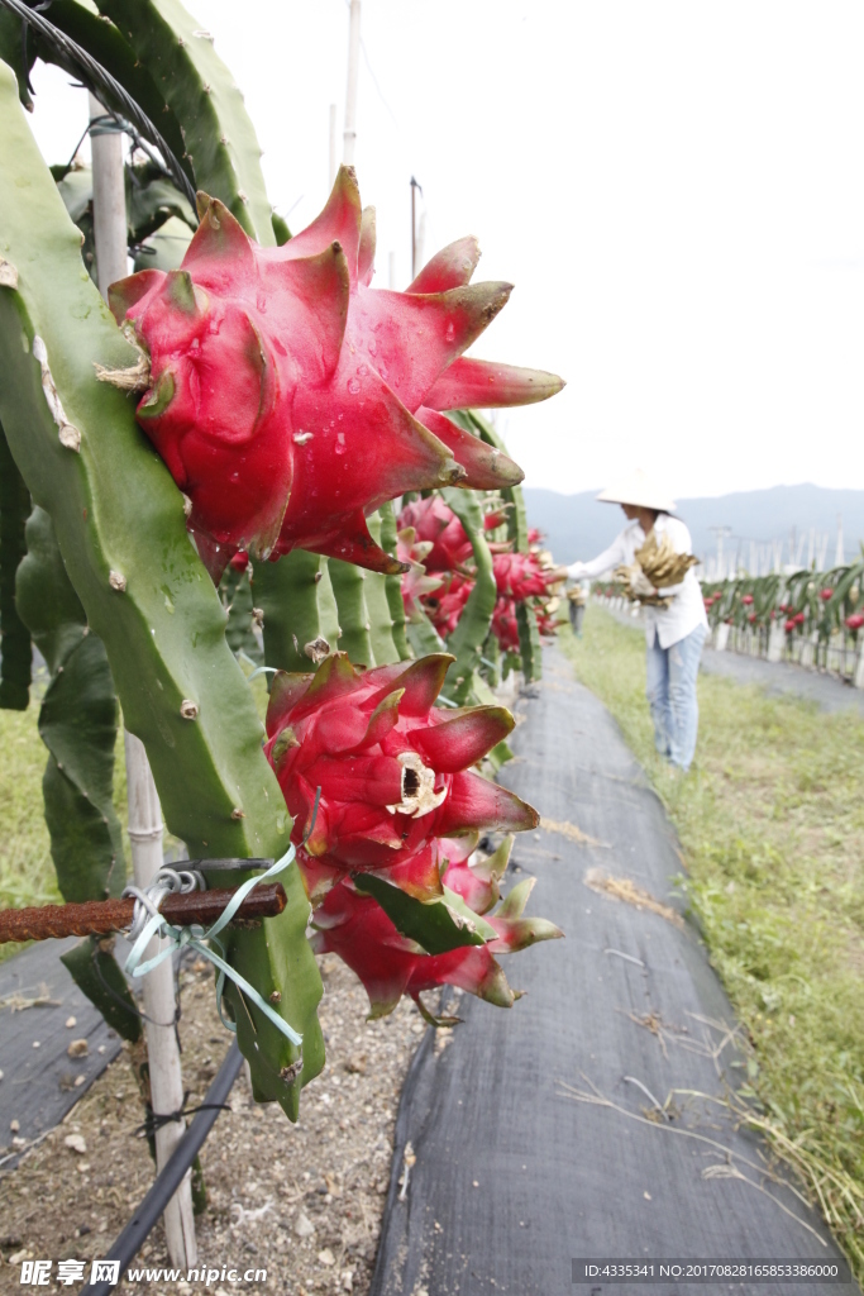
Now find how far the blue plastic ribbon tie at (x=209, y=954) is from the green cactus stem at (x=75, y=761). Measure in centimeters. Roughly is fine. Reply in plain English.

27cm or so.

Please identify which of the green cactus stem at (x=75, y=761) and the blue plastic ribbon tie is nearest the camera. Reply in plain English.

Should be the blue plastic ribbon tie.

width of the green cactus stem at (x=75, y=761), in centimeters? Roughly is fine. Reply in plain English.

I'd put it at 4cm.

